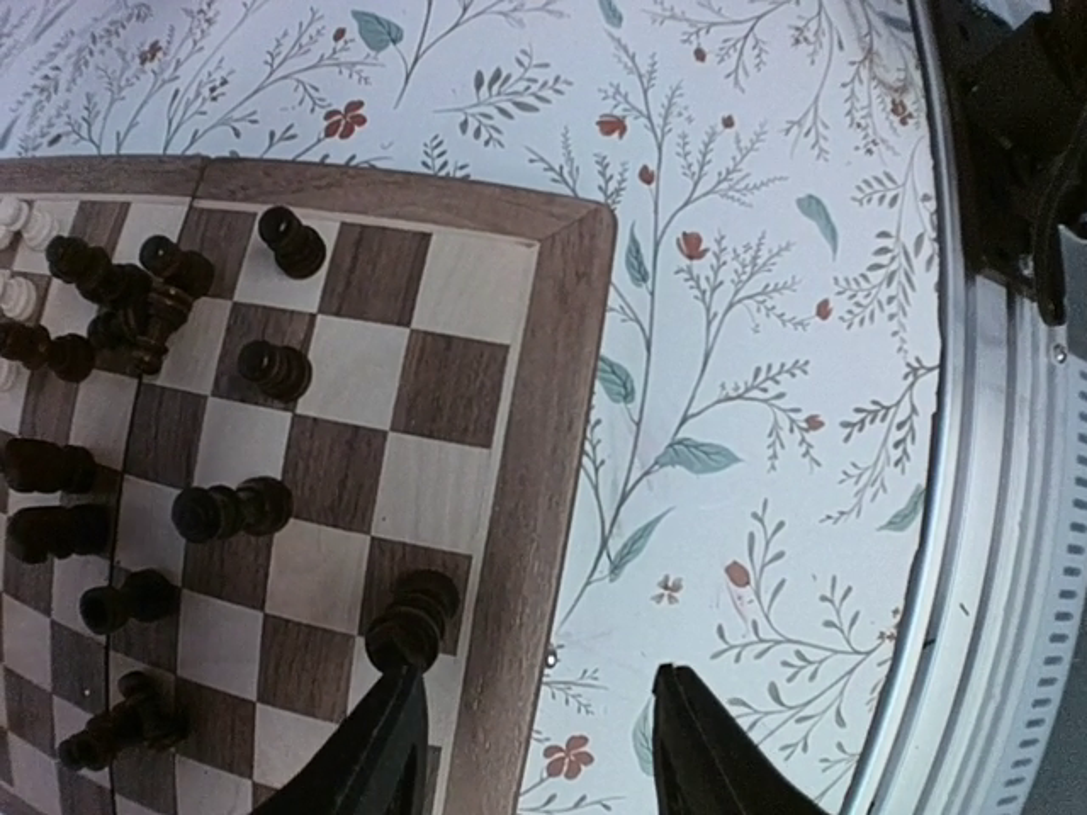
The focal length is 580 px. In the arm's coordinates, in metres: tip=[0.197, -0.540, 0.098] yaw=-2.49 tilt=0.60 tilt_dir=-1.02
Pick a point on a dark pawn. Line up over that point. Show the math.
Dark pawn: pixel (213, 513)
Going straight down, the gripper lands at: (525, 614)
Offset right in the picture ≈ -0.072 m
Offset up in the picture ≈ 0.030 m
Picture right, in the arm's axes = (cos(yaw), sin(yaw)) = (cos(-2.49), sin(-2.49)) = (-0.795, -0.606)
Picture up, in the arm's axes = (-sin(yaw), cos(yaw)) = (0.606, -0.795)
Move = offset right × picture right + offset up × picture up = -0.072 × (-0.795, -0.606) + 0.030 × (0.606, -0.795) = (0.075, 0.020) m
Target = tip + move = (0.197, -0.540) + (0.075, 0.020) = (0.272, -0.520) m
Length of the move = √(0.075² + 0.020²) = 0.078 m
Lined up already (within 0.02 m)? 0.078 ≥ 0.02, so no
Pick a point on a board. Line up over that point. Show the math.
Board: pixel (447, 321)
Going straight down, the gripper lands at: (525, 614)
Offset right in the picture ≈ -0.024 m
Offset up in the picture ≈ 0.085 m
Picture right, in the arm's axes = (cos(yaw), sin(yaw)) = (cos(-2.49), sin(-2.49)) = (-0.795, -0.606)
Picture up, in the arm's axes = (-sin(yaw), cos(yaw)) = (0.606, -0.795)
Move = offset right × picture right + offset up × picture up = -0.024 × (-0.795, -0.606) + 0.085 × (0.606, -0.795) = (0.071, -0.053) m
Target = tip + move = (0.197, -0.540) + (0.071, -0.053) = (0.268, -0.593) m
Length of the move = √(0.071² + (-0.053)²) = 0.089 m
Lined up already (within 0.02 m)? 0.089 ≥ 0.02, so no
